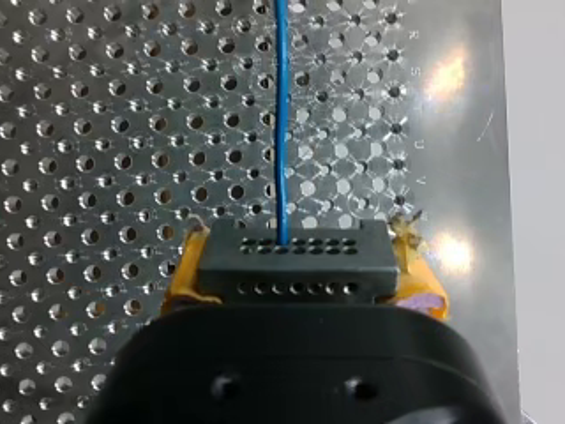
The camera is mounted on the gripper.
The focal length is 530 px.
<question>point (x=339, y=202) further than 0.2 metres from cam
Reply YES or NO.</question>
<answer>YES.</answer>
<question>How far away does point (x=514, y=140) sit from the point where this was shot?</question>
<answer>0.317 metres.</answer>
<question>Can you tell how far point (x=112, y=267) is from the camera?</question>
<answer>0.304 metres.</answer>
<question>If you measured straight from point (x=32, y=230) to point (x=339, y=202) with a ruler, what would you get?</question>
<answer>0.174 metres.</answer>
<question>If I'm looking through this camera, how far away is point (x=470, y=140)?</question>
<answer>0.307 metres.</answer>
